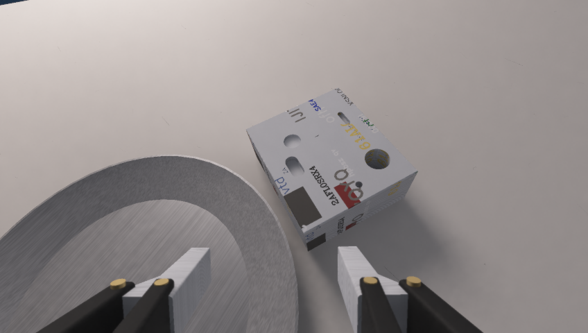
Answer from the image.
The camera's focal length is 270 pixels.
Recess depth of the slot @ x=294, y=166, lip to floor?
0.6 cm.
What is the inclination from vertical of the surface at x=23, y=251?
62°.
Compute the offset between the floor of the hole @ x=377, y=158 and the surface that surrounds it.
2.4 cm.
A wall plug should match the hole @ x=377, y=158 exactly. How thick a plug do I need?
1.9 cm.
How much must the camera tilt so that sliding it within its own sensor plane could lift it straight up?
57°.
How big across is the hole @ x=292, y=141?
1.4 cm.
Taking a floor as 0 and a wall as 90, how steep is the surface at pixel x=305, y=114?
0°.
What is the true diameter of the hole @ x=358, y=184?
0.5 cm.
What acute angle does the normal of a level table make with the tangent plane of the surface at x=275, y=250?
60°.
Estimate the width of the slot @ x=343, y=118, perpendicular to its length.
0.5 cm.
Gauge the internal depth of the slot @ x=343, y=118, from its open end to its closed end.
0.3 cm.
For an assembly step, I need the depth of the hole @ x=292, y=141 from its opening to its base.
0.3 cm.
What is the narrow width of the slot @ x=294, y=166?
1.0 cm.
